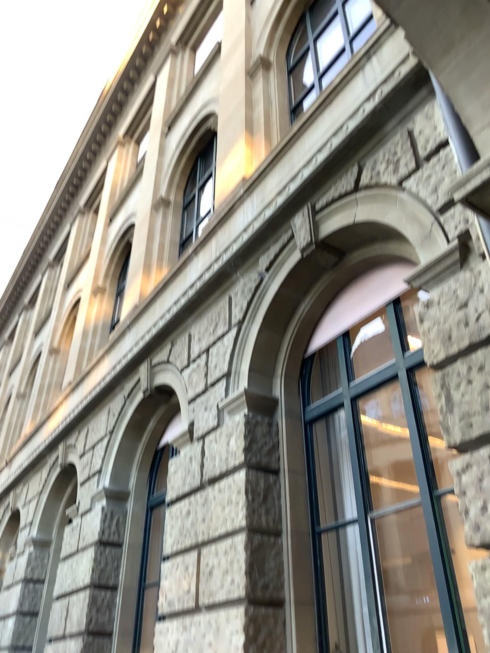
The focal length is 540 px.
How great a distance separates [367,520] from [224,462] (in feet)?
4.63

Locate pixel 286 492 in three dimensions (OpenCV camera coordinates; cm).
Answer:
(35, 145, 458)

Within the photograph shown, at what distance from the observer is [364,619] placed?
3.84 m

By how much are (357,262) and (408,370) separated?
3.95 feet

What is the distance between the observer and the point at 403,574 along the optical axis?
371 centimetres

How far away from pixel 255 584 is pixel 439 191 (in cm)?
314

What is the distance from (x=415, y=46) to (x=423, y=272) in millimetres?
1412

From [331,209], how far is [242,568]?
304cm

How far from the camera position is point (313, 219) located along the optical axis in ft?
16.3

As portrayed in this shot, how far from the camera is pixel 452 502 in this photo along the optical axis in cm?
284

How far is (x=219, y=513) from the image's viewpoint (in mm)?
4672

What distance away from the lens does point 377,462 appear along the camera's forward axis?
424cm

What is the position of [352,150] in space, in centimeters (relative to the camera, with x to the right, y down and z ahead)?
(94, -147, 471)

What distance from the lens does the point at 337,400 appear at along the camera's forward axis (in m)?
4.78

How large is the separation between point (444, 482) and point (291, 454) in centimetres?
197

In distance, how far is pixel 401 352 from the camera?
4234 mm

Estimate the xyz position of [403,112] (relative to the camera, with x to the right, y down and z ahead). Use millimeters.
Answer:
(1233, -1607, 4203)

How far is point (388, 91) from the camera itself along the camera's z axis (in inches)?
167
